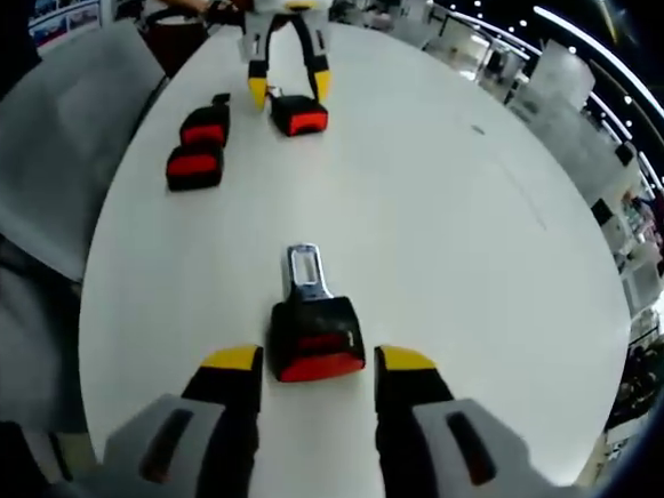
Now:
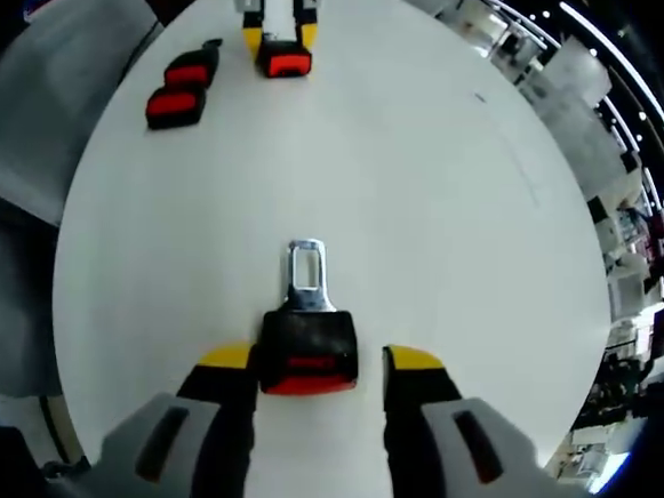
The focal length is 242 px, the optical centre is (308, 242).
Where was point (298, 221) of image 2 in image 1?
[329, 280]
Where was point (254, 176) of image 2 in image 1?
[282, 239]
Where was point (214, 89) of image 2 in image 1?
[231, 148]
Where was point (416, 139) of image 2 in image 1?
[427, 186]
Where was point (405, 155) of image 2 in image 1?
[419, 204]
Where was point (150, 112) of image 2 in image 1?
[170, 173]
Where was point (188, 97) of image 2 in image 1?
[207, 158]
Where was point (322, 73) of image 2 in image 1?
[335, 122]
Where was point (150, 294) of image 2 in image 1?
[187, 357]
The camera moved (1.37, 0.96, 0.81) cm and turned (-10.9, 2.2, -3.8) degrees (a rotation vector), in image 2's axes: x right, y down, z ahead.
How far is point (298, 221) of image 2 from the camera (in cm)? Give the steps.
Same point in image 1: (329, 280)
Lens distortion: small
Corrected for the turn = (329, 280) rotated by (10.9, -2.2, 3.8) degrees = (318, 235)
Shift in x = 318 - 298 = 20 px
Pixels from centre = 318 - 308 = 10 px
Depth = (focal length × move right - pixels from centre × move ahead) / shift = (242 × 1.37 - 10 × 0.81) / 20 = (331.54 - 8.1) / 20 = 323.44 / 20 = 16.2 cm
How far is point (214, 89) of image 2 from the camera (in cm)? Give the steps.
Same point in image 1: (231, 148)
Lens distortion: too large to triangulate
Depth ≈ 19.9 cm
